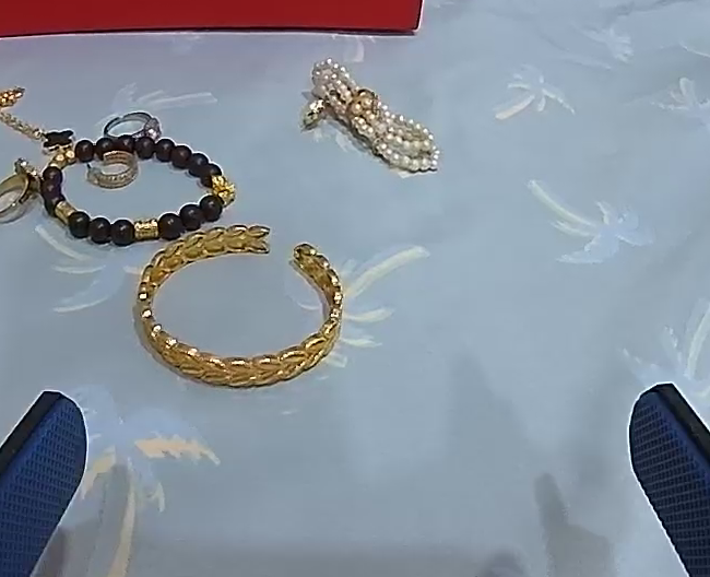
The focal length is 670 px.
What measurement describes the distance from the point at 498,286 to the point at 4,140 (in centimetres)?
20.0

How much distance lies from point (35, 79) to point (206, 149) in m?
0.106

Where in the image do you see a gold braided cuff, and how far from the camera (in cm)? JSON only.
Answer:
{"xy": [241, 314], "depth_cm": 19.4}

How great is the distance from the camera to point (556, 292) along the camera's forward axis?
0.686 feet

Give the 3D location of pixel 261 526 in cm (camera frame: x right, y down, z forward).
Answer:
(-2.1, 5.5, 14.9)

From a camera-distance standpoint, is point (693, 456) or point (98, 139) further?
point (98, 139)

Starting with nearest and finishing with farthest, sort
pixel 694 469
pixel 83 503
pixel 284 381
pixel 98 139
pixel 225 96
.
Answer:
pixel 694 469
pixel 83 503
pixel 284 381
pixel 98 139
pixel 225 96

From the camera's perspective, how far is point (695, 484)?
9.0cm

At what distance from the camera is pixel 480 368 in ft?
0.612

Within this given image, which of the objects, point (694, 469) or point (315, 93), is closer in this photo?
point (694, 469)

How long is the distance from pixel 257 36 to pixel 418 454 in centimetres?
23.6

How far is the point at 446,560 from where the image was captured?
0.146 metres

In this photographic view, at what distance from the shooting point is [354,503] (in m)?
0.156

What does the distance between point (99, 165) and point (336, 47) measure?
139 mm

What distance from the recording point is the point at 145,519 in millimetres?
147

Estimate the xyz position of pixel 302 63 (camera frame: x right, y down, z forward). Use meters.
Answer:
(-0.025, -0.105, 0.304)

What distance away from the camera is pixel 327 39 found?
321mm

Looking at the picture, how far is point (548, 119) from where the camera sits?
0.285 metres
